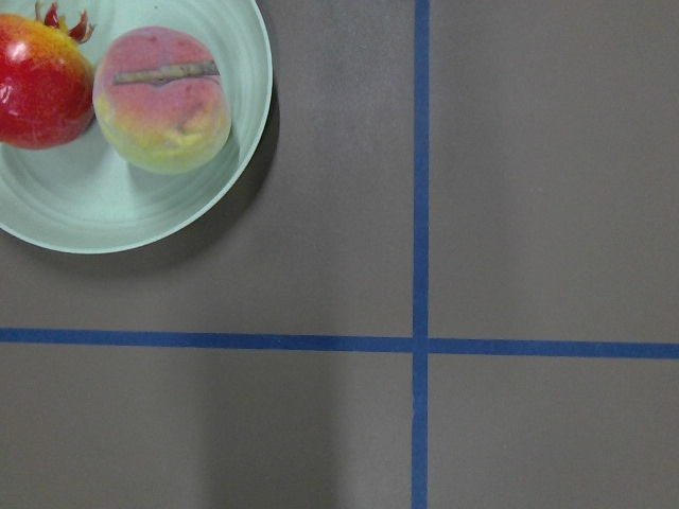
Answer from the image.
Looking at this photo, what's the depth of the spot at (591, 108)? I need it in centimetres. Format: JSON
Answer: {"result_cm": 33}
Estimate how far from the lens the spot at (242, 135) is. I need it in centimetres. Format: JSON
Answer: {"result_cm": 32}
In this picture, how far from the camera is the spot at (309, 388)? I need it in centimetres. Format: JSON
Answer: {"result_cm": 32}
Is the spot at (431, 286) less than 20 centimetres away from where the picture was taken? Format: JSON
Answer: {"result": false}
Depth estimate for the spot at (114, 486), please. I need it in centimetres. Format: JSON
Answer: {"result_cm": 32}
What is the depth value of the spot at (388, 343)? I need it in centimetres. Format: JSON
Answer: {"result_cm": 32}
